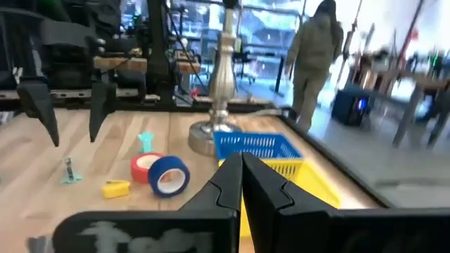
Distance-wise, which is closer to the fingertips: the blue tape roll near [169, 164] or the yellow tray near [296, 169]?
blue tape roll
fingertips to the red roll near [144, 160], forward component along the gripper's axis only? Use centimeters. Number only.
26.6
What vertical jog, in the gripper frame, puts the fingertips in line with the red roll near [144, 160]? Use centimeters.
down 14.6
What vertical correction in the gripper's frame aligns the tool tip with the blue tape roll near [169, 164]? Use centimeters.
down 11.6
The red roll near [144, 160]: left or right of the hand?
left
